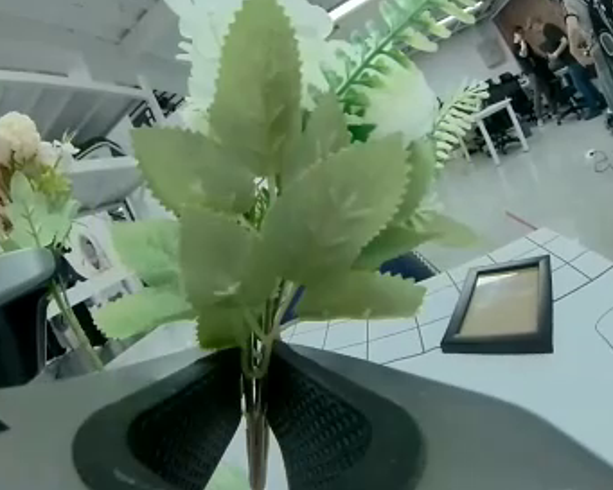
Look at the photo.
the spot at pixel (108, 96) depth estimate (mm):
991
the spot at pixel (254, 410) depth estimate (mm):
104
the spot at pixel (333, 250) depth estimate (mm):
89
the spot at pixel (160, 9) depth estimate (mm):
1461
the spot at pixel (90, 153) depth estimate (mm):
1037
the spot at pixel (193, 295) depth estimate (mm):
84
